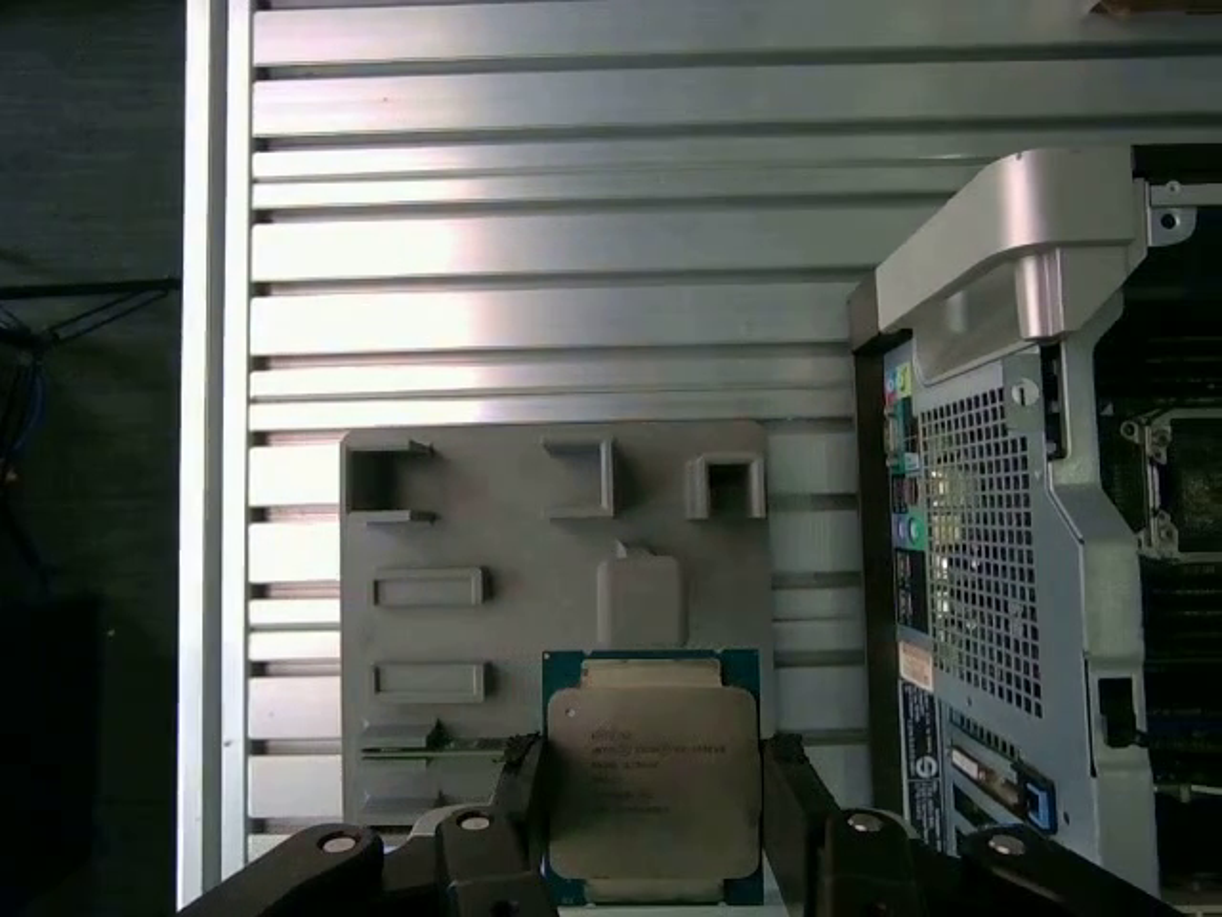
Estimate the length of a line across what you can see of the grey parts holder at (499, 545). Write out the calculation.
Physical size ~ 21.7 cm
Edges: (341, 628), (771, 617)
Apparent size = sqrt((771 - 341)**2 + (628 - 617)**2) = 430 px
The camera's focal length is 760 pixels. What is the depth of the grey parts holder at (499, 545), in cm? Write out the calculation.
Depth = focal length * physical size / apparent size = 760 * 21.7 / 430 = 38.4 cm
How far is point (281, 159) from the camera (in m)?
0.406
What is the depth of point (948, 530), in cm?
30.8
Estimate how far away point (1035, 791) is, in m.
0.239
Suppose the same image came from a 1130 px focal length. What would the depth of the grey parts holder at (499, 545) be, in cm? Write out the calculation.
Depth = focal length * physical size / apparent size = 1130 * 21.7 / 430 = 57.0 cm
